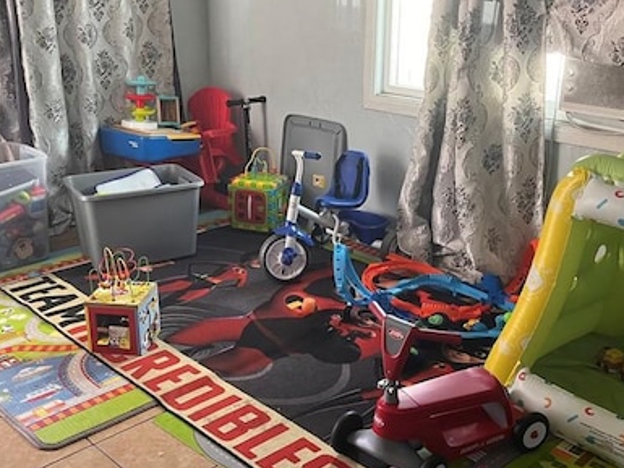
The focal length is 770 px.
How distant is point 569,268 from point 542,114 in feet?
2.84

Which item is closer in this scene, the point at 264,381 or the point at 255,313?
the point at 264,381

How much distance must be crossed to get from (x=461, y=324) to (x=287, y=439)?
0.86m

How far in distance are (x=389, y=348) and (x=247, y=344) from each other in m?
0.62

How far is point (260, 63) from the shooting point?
388 cm

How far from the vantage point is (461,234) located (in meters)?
3.07

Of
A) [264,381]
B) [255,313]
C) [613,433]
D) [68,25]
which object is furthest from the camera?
[68,25]

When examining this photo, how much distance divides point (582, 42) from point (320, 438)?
5.07 feet

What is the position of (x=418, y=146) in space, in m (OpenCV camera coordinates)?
(0.43, -0.35, 3.10)

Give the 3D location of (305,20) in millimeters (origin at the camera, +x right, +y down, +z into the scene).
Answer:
(-31, -999, 3591)

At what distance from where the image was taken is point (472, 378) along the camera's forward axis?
6.78 feet

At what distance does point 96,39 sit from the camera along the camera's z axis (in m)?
3.63

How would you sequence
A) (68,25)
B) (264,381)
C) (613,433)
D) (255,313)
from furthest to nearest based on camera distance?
(68,25)
(255,313)
(264,381)
(613,433)

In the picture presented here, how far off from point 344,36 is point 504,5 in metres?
0.89

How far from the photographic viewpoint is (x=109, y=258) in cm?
307

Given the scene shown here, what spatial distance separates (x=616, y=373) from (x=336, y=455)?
2.97ft

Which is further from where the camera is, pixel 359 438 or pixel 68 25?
pixel 68 25

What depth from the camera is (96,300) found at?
8.29 ft

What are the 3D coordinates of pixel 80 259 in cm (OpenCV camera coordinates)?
(-102, 11, 335)

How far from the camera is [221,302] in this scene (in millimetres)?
2968

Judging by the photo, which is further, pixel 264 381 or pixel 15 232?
pixel 15 232

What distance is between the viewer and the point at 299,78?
3.71 m

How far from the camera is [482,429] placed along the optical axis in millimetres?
2009
